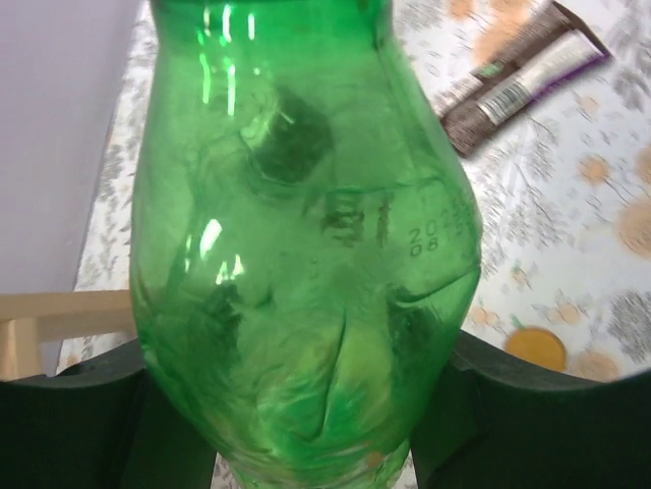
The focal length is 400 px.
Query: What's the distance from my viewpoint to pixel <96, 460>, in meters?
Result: Roughly 0.060 m
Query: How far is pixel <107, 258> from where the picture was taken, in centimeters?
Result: Roughly 52.4 cm
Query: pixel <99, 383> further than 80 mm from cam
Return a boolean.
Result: False
